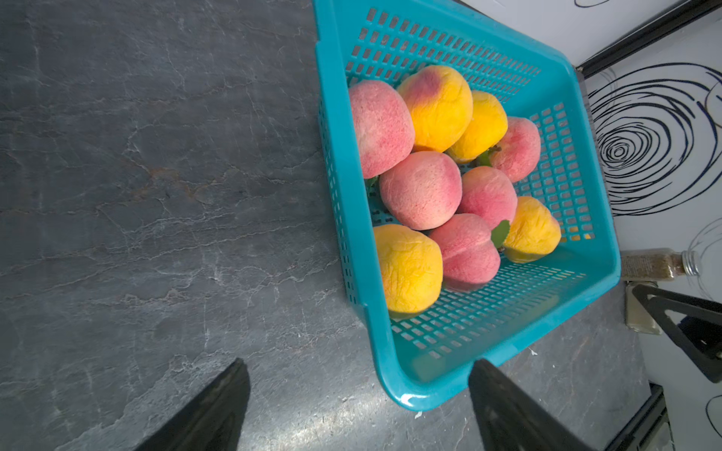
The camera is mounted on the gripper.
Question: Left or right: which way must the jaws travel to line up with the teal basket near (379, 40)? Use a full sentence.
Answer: Horizontally, the teal basket near (379, 40) is offset from the gripper to the right.

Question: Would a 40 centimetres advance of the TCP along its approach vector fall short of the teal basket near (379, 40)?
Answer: no

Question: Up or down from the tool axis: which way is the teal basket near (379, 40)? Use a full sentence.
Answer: In gripper coordinates, pointing straight at the teal basket near (379, 40) requires the gripper to move up.

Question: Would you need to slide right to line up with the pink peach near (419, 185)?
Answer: yes

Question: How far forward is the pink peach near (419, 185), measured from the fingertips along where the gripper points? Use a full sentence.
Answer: Only counting the approach direction, the pink peach near (419, 185) is forward of the fingertip plane by 149 millimetres.

